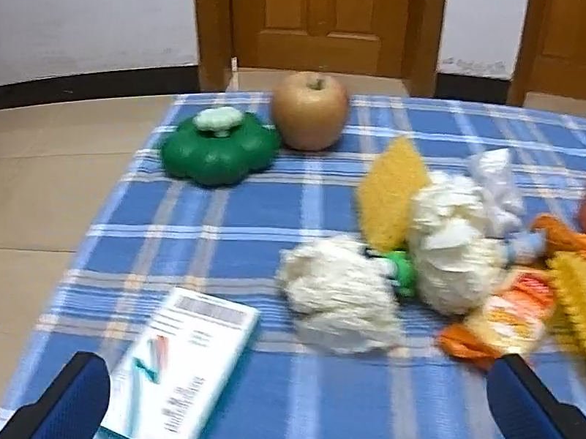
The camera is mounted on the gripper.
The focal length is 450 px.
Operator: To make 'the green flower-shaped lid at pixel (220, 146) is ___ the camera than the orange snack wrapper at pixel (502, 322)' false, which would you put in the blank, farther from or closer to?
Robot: closer to
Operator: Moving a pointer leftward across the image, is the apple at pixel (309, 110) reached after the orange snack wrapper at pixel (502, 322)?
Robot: yes
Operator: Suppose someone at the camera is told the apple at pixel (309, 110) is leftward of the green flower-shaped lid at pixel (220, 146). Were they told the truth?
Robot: no
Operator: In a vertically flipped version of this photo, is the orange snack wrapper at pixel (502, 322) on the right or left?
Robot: right
